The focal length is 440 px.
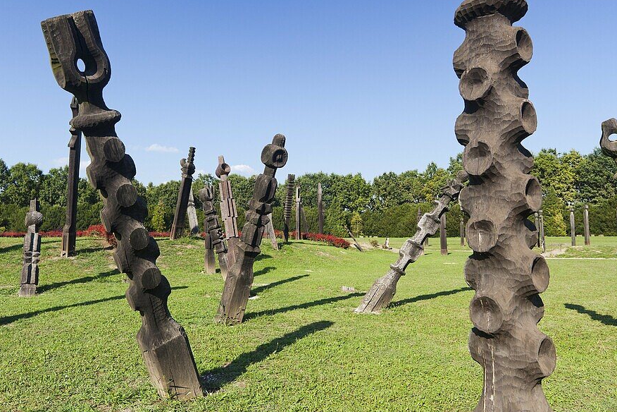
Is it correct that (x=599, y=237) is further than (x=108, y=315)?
Yes

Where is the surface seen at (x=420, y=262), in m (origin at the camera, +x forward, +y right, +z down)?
(18.31, 4.59, 2.32)

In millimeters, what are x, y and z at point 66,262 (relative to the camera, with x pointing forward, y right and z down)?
(13361, -7646, 1796)

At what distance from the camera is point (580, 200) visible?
55.3m

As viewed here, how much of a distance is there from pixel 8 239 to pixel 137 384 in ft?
53.6

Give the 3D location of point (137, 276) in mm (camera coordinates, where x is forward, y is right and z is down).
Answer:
(3740, -1495, 613)

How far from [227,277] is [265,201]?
144 centimetres

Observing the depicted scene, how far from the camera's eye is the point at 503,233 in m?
2.29

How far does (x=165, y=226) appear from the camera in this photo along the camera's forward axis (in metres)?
34.1

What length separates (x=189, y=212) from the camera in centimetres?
2010

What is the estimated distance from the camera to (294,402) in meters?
4.03

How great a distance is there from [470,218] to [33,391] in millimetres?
4380

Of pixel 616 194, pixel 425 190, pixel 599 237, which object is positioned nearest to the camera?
pixel 599 237

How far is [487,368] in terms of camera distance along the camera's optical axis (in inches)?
94.0

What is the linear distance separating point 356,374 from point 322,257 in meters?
13.4

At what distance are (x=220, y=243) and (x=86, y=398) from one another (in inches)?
331

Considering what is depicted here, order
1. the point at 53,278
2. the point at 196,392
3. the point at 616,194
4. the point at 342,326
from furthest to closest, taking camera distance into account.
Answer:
the point at 616,194 > the point at 53,278 > the point at 342,326 > the point at 196,392

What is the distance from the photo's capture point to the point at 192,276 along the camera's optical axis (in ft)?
42.8

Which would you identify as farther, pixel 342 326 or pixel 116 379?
pixel 342 326

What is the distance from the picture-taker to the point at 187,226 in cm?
3040

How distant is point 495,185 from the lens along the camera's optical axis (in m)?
2.32

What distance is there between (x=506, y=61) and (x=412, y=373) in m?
3.63

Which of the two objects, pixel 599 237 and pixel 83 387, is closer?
pixel 83 387
